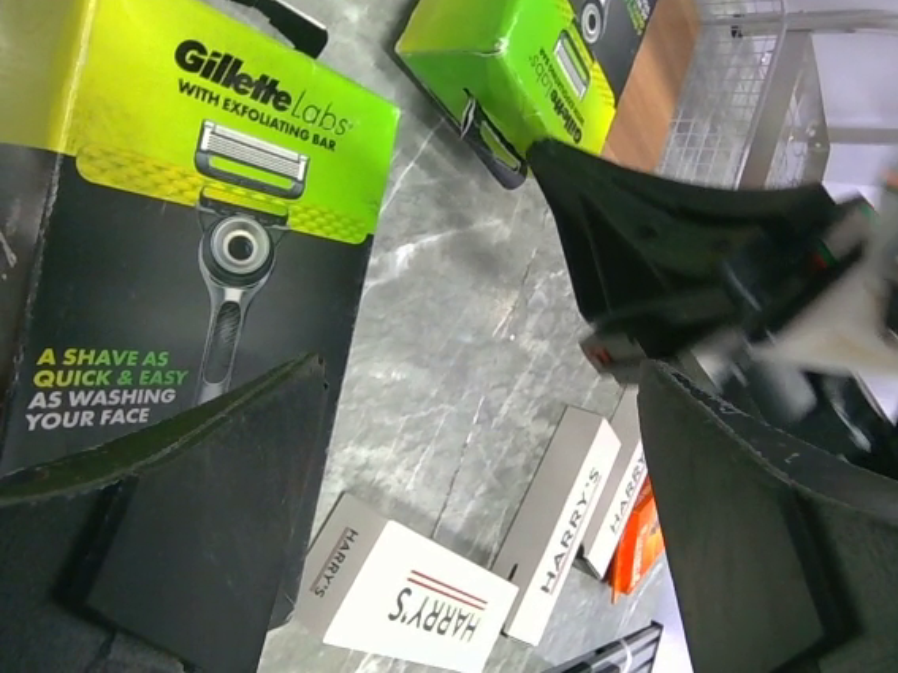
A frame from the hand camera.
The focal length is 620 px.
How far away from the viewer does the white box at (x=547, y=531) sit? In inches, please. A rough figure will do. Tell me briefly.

Measured from the camera, the white box at (x=547, y=531) is 17 in away.

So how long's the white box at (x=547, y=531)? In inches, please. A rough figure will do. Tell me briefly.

The object referred to as the white box at (x=547, y=531) is roughly 6 in long.

